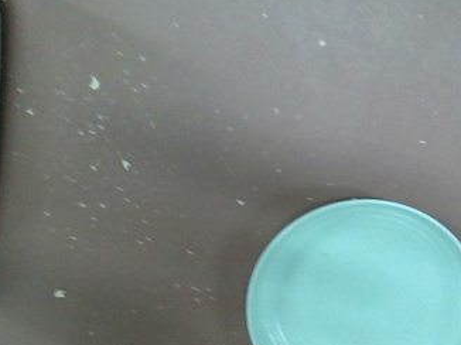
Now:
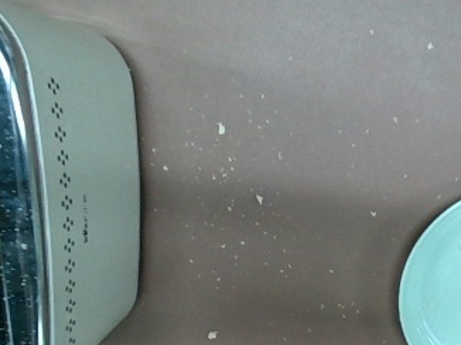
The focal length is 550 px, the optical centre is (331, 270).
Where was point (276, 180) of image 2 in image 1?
[145, 148]
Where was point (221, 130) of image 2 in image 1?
[94, 85]
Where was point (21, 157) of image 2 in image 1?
out of view
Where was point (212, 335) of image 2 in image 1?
[60, 294]
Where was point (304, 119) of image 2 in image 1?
[183, 91]
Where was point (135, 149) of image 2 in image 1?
out of view
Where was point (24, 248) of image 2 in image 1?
out of view
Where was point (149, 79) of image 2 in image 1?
[24, 14]
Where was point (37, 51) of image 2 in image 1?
out of view
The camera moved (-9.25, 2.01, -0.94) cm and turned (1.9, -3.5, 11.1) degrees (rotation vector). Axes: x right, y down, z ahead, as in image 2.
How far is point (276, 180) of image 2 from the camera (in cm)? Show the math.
In image 1: (145, 148)
Lens distortion: small
Corrected for the turn = (145, 148) rotated by (-1.9, 3.5, -11.1) degrees = (165, 203)
Parallax in x = 165 − 276 = -111 px
Pixels from centre = 165 − 331 = -166 px
Depth = (focal length × move right − pixels from centre × move ahead) ÷ parallax = (550 × (-9.25) − (-166) × (-0.94)) ÷ (-111) = (-5087.5 − 156.04) ÷ (-111) = -5243.54 ÷ (-111) = 47.2 cm
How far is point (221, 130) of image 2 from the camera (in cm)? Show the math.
In image 1: (94, 85)
Lens distortion: small
Corrected for the turn = (94, 85) rotated by (-1.9, 3.5, -11.1) degrees = (107, 153)
Parallax in x = 107 − 221 = -114 px
Pixels from centre = 107 − 331 = -224 px
Depth = (focal length × move right − pixels from centre × move ahead) ÷ parallax = (550 × (-9.25) − (-224) × (-0.94)) ÷ (-114) = (-5087.5 − 210.56) ÷ (-114) = -5298.06 ÷ (-114) = 46.5 cm
